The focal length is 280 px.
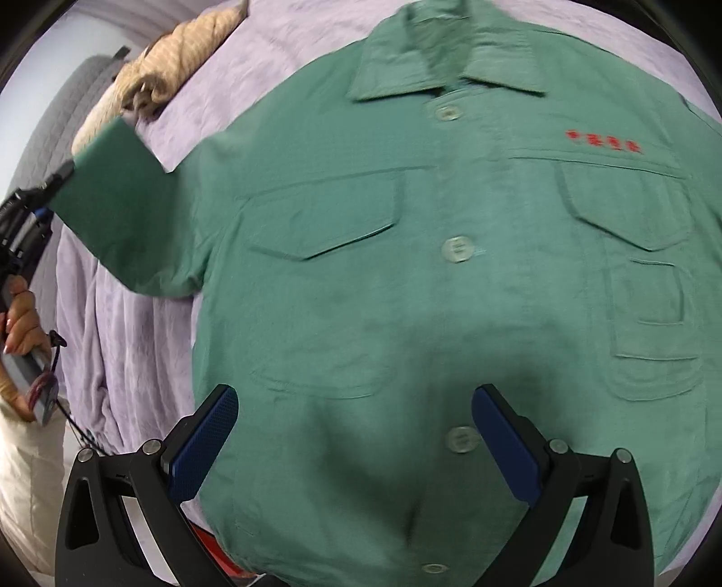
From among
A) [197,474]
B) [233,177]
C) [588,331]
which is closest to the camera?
[197,474]

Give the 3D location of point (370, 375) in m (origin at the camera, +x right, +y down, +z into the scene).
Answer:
(0.010, 0.042, 0.172)

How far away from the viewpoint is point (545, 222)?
0.141m

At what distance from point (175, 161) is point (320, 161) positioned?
334mm

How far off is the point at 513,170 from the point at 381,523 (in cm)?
25.3

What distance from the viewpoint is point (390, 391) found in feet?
0.539

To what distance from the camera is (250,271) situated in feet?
0.741

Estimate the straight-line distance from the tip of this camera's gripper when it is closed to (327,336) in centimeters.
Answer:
6.6

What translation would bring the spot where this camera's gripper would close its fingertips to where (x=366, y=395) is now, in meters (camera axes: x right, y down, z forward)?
(0.006, 0.018, 0.041)

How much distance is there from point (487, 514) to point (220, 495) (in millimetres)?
239

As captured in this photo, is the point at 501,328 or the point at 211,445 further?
the point at 501,328

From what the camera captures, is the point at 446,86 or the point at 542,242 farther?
the point at 446,86

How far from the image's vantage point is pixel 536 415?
123 mm

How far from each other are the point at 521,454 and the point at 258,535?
9.69 inches

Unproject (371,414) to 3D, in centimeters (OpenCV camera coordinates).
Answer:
(1.1, 6.6, 16.6)

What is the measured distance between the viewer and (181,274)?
0.269 meters

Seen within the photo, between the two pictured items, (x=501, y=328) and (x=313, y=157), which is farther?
(x=313, y=157)

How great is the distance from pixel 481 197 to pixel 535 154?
57 millimetres

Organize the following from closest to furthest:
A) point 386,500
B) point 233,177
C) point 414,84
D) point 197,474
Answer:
point 197,474 < point 386,500 < point 414,84 < point 233,177

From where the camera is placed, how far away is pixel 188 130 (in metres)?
0.354

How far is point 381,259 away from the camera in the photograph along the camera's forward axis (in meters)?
0.182

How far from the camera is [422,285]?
0.169m

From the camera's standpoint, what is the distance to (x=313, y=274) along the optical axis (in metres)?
0.201

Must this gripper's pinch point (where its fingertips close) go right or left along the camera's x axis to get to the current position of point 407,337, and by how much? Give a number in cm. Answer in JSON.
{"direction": "right", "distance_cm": 3.1}

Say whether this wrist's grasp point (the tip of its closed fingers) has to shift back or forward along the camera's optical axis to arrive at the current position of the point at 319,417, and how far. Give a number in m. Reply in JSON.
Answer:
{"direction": "forward", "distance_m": 0.053}

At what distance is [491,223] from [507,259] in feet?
0.084

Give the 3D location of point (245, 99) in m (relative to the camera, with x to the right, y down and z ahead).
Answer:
(-0.148, -0.283, 0.277)
